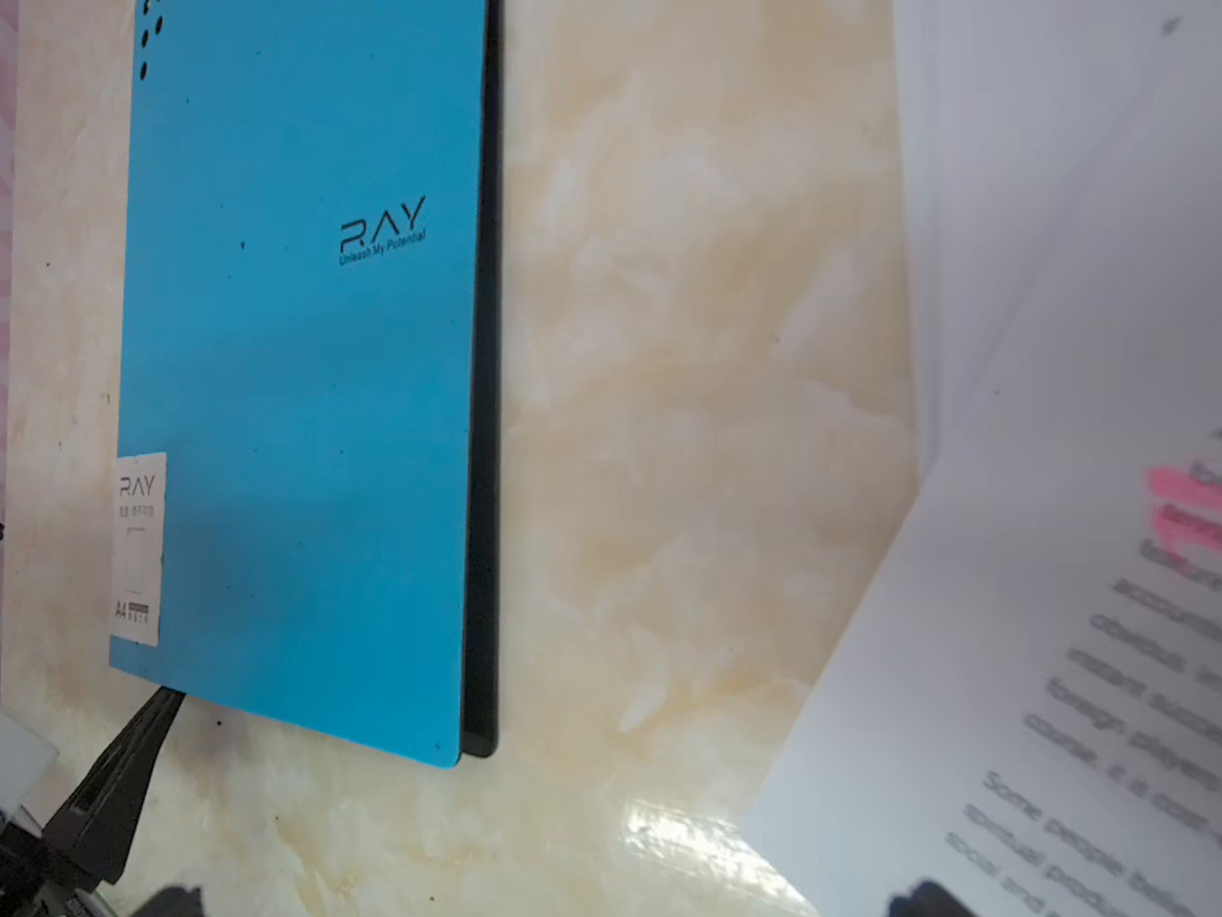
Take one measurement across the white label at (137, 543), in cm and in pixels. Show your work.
Actual size ~ 8.2 cm
Opposite edges: (135, 641), (140, 456)
Size in the image = sqrt((140 - 135)**2 + (641 - 456)**2) = 185 px
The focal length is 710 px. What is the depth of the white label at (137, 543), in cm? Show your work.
Distance from the camera = focal length * actual size / size in the image = 710 * 8.2 / 185 = 31.5 cm
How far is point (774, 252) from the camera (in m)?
0.155
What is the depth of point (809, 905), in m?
0.149
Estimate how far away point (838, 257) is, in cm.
14.6
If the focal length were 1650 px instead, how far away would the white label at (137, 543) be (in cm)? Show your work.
Distance from the camera = focal length * actual size / size in the image = 1650 * 8.2 / 185 = 73.1 cm
